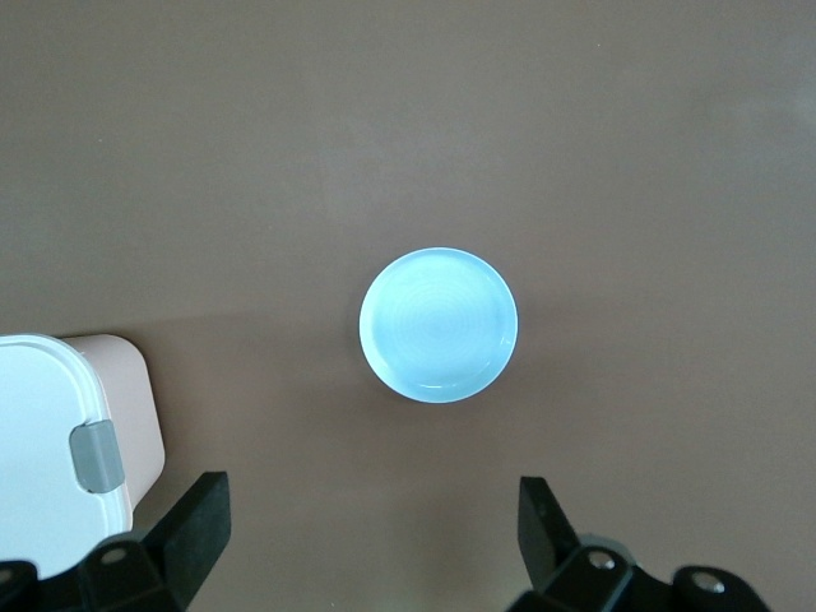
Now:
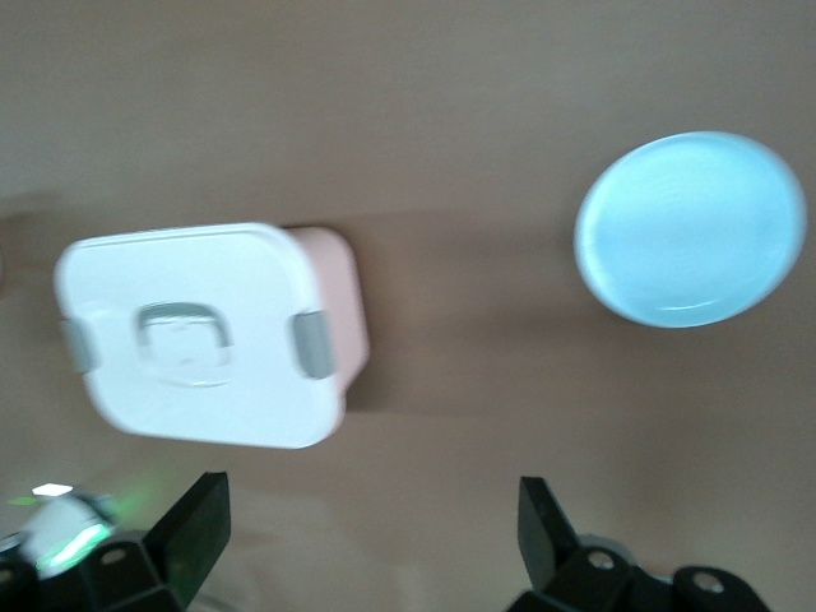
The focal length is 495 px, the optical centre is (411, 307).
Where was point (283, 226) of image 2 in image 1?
[65, 335]
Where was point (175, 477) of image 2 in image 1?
out of view
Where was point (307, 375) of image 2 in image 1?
[92, 489]
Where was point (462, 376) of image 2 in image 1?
[266, 469]
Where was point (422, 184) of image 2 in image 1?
[217, 289]
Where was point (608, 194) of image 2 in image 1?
[379, 295]
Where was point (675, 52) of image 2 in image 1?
[416, 189]
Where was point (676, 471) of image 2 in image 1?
[462, 527]
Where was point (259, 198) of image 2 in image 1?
[37, 305]
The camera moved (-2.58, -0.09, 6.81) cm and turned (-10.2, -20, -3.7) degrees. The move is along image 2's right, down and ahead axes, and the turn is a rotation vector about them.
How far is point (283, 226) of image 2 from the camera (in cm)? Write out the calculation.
Match in image 1: (65, 335)
Lens distortion: small
Without the rotation = (65, 335) rotated by (10.2, 20, 3.7) degrees = (279, 234)
Shift in y = 234 − 226 = 8 px, too small to triangulate
Depth by eye ≈ 61.3 cm
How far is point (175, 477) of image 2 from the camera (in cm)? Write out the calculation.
Match in image 1: out of view, so can't triangulate
Depth by eye ≈ 84.4 cm
